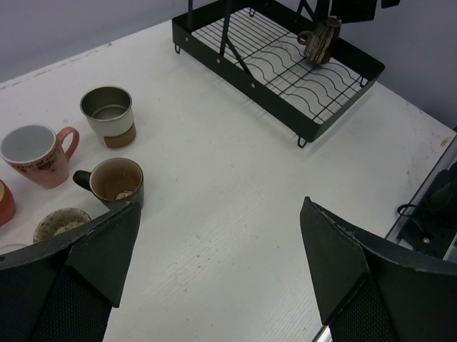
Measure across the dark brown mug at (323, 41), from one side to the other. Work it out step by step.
True size ≈ 7.3 cm
Edge pixels: (315, 27), (331, 56)
Apparent size = sqrt((331 - 315)^2 + (56 - 27)^2) = 33 px
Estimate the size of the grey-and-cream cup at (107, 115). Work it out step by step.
True size ≈ 10.1 cm
Edge pixels: (103, 86), (112, 147)
Apparent size = sqrt((112 - 103)^2 + (147 - 86)^2) = 62 px
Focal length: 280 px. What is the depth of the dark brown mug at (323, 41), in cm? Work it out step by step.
Depth = focal length * true size / apparent size = 280 * 7.3 / 33 = 61.9 cm
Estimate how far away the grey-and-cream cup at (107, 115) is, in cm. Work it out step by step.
Depth = focal length * true size / apparent size = 280 * 10.1 / 62 = 45.6 cm
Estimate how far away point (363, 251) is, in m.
0.084
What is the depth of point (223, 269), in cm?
40.1
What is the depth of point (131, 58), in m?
0.614
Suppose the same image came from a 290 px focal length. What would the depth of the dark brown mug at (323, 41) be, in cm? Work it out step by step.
Depth = focal length * true size / apparent size = 290 * 7.3 / 33 = 64.2 cm
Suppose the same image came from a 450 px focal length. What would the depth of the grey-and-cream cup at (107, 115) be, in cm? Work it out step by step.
Depth = focal length * true size / apparent size = 450 * 10.1 / 62 = 73.3 cm
